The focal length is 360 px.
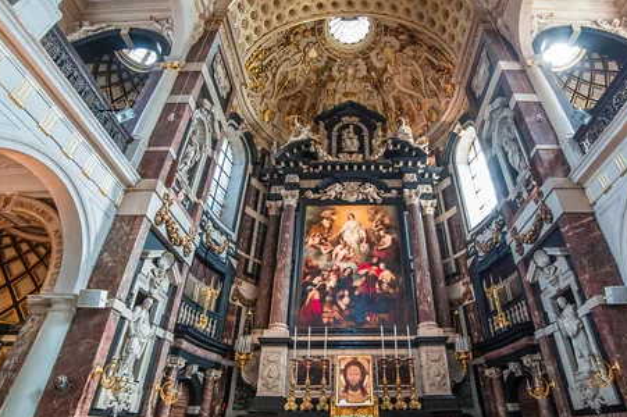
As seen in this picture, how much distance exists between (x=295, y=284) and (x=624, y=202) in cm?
876

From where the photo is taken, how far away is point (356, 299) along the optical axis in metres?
11.2

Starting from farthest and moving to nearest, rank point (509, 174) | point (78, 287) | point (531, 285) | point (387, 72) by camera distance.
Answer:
point (387, 72) → point (509, 174) → point (531, 285) → point (78, 287)

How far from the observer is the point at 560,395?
255 inches

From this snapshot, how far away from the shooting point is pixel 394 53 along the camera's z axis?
52.3 feet

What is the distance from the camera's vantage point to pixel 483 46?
35.1 ft

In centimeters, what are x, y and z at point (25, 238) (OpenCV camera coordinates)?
(-716, 73, 989)

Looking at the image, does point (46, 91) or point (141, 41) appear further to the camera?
point (141, 41)

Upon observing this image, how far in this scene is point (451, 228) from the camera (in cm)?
1299

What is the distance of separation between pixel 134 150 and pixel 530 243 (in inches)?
365

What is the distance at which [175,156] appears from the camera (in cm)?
902

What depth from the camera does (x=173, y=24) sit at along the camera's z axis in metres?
11.0

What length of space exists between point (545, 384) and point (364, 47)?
1479 centimetres

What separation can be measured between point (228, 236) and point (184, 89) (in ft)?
15.5

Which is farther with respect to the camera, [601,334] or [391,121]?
[391,121]

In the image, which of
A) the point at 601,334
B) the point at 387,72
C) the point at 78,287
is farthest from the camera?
the point at 387,72

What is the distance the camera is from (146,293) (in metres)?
7.83

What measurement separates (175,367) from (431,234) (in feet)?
28.6

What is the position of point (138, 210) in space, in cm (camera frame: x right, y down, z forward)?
(-348, 3, 767)

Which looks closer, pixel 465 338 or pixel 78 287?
pixel 78 287

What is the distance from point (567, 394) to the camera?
6374mm

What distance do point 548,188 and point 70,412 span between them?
9161mm

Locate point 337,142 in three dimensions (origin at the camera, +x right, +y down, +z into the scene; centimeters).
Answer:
(110, -290, 1560)
